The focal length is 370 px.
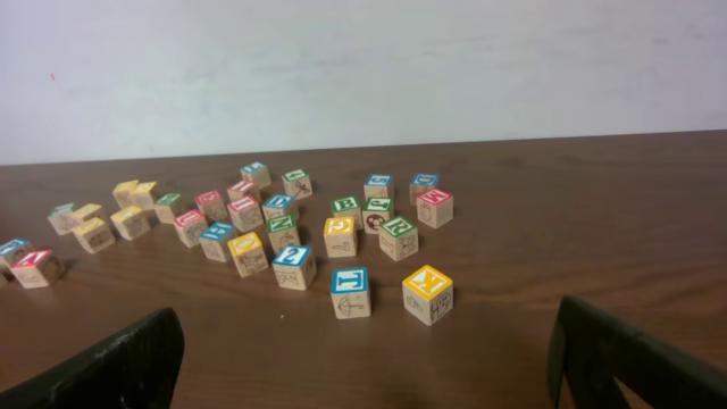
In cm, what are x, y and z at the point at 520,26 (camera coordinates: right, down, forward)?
(22.2, -24.3, 50.4)

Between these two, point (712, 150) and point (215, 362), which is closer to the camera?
point (215, 362)

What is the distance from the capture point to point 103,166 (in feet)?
2.326

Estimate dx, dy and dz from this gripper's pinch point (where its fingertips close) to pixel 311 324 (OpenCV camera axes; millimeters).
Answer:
(-41, 69, 219)

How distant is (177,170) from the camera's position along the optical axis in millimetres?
644

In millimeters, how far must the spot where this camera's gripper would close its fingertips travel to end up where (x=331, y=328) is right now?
225

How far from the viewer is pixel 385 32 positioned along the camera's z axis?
0.535m

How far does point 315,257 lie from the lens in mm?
390

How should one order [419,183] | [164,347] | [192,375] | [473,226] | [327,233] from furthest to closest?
[419,183] > [473,226] > [327,233] > [192,375] > [164,347]

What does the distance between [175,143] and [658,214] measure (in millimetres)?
740

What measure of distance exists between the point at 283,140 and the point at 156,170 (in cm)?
23.6

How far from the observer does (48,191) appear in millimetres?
638

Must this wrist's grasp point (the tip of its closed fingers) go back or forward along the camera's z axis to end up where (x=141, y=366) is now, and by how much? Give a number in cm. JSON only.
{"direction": "back", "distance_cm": 1.9}

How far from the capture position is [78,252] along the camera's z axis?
1.494 feet

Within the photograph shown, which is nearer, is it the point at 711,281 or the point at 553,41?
the point at 711,281

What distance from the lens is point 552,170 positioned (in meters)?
0.486

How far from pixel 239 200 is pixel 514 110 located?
423mm

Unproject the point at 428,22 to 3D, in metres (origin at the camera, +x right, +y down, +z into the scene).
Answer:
(0.097, -0.256, 0.519)

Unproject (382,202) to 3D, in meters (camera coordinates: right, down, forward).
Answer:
(0.025, 0.000, 0.411)

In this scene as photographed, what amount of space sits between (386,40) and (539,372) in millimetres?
466

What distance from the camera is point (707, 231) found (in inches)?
13.82

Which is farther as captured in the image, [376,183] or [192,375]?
[376,183]

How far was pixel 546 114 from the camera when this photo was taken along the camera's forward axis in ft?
1.831

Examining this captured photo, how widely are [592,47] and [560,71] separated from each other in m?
0.047

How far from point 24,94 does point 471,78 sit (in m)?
0.816

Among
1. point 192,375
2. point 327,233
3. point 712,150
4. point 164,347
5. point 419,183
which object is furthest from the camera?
point 712,150

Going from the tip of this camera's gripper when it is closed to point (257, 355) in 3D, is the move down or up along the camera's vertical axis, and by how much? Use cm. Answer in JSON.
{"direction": "down", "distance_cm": 8.7}
